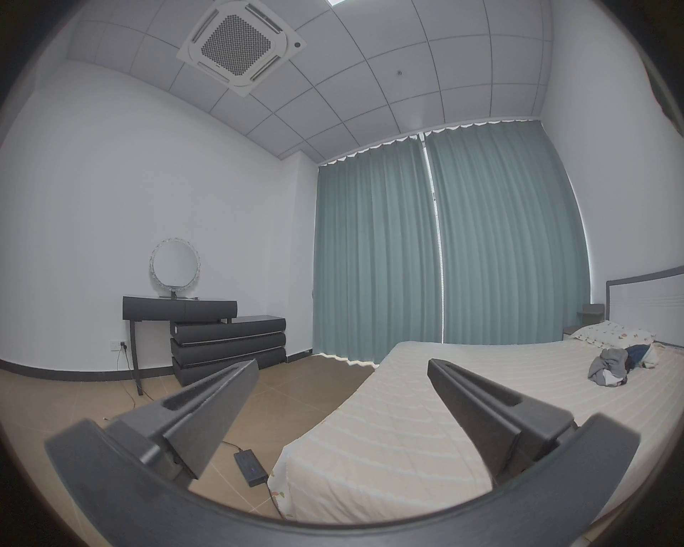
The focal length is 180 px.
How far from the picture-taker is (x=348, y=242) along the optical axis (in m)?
2.368

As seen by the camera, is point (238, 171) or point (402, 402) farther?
point (238, 171)

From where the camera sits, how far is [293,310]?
223.5 centimetres

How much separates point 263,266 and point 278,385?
1.472m

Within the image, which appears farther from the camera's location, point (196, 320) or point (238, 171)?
point (238, 171)

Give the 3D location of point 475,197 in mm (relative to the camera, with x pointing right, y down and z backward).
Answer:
(1427, -816, -1617)

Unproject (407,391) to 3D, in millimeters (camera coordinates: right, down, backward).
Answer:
(274, 493, -671)

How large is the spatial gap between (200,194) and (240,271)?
973 millimetres

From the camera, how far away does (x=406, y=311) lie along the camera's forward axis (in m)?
1.902

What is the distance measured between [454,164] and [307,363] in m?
2.917

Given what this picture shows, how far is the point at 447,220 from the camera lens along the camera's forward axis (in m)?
1.762

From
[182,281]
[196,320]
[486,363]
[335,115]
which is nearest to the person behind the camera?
[486,363]

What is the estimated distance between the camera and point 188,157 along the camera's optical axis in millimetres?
1403

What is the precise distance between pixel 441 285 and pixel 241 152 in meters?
2.889

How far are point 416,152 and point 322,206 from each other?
149.8 cm

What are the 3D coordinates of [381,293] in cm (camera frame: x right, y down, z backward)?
(44.8, 21.7, -206.0)

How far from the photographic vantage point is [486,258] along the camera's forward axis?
60.56 inches

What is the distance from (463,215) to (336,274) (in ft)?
5.419

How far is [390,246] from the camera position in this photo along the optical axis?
205.0cm

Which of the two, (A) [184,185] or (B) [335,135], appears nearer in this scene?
(A) [184,185]

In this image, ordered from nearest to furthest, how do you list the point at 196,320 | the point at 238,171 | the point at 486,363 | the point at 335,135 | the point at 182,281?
the point at 486,363
the point at 196,320
the point at 182,281
the point at 238,171
the point at 335,135

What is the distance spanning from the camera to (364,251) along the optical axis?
223.1 centimetres

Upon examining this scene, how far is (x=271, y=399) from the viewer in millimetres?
1191
